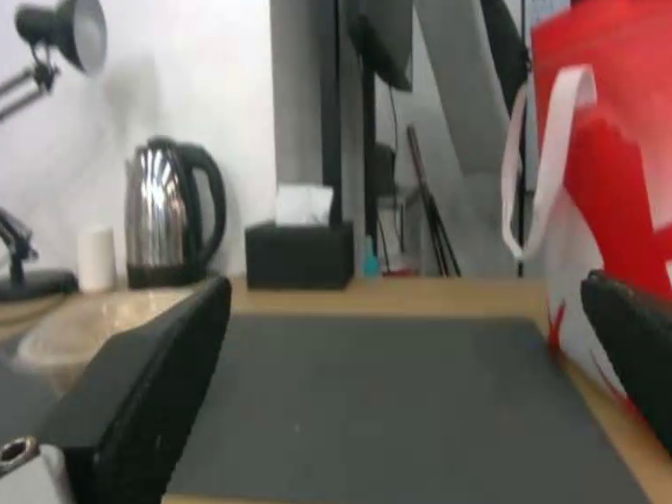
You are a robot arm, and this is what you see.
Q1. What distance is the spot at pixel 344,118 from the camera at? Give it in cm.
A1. It's roughly 139.9 cm from the lens.

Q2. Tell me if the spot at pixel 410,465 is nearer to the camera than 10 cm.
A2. no

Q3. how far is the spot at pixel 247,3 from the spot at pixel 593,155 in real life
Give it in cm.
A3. My estimate is 80.7 cm.

